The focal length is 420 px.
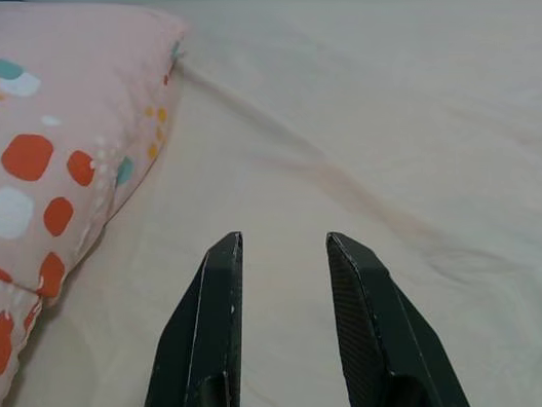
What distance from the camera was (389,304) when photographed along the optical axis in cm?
8.1

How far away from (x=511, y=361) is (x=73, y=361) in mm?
238

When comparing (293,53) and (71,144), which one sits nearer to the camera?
(71,144)

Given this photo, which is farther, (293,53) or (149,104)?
(293,53)

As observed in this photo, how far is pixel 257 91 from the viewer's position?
1.565 feet

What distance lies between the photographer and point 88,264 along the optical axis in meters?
0.286

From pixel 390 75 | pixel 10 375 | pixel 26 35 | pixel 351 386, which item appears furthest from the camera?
pixel 390 75

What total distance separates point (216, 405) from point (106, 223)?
0.895ft

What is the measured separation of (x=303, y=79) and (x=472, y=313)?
13.29 inches

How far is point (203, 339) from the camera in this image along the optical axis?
0.238ft

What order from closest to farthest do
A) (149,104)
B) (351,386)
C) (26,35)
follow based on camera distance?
(351,386) < (26,35) < (149,104)

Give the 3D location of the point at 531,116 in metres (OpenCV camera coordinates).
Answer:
(0.252, -0.084, 0.417)

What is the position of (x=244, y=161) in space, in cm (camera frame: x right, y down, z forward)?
(-2.4, -3.7, 37.5)

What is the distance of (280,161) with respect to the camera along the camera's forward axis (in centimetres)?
37.2

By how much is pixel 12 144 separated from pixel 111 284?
106 millimetres

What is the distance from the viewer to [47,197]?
0.236m

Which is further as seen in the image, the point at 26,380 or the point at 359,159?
the point at 359,159

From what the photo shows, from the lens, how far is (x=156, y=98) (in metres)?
0.419

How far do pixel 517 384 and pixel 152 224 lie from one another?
247 millimetres

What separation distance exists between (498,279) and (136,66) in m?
0.346

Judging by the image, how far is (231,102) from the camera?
46.1cm

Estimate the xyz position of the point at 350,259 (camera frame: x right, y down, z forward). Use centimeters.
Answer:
(1.7, 1.2, 9.3)

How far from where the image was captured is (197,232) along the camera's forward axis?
30.9 centimetres
